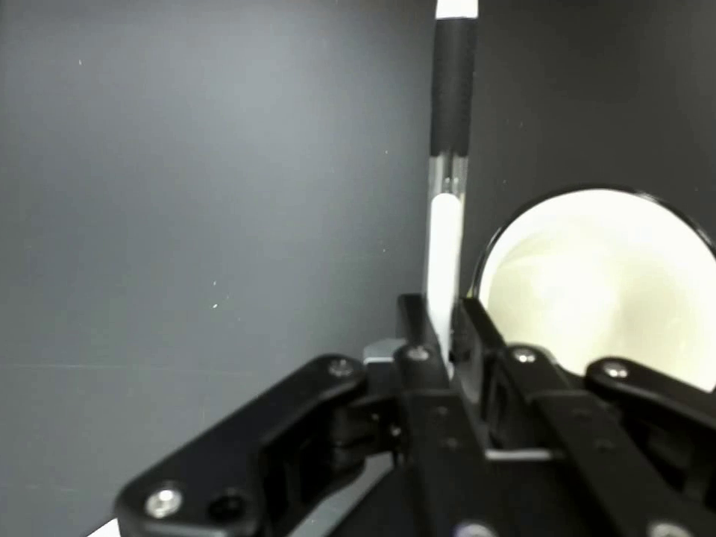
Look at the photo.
**Question:** please estimate depth for the pen at pixel x=447, y=171
A. 293 millimetres
B. 1030 millimetres
C. 550 millimetres
D. 157 millimetres
**Answer:** D

**Question:** Distance of the point at x=184, y=31 from the lens?
A. 543 millimetres
B. 862 millimetres
C. 342 millimetres
**Answer:** C

**Question:** Estimate depth: the point at x=171, y=77.
A. 335 millimetres
B. 187 millimetres
C. 600 millimetres
**Answer:** A

**Question:** Give me the range from the camera to the point at x=44, y=119.
A. 204 millimetres
B. 544 millimetres
C. 333 millimetres
**Answer:** C

**Question:** Looking at this photo, what's the depth of the point at x=301, y=240?
A. 149 millimetres
B. 72 millimetres
C. 308 millimetres
D. 636 millimetres
**Answer:** C

**Question:** How far does the camera sit from the point at x=237, y=359?
A. 295 millimetres
B. 153 millimetres
**Answer:** A

**Question:** How far back from the lens is the point at x=638, y=137?
A. 142 millimetres
B. 309 millimetres
C. 65 millimetres
D. 30 millimetres
**Answer:** B

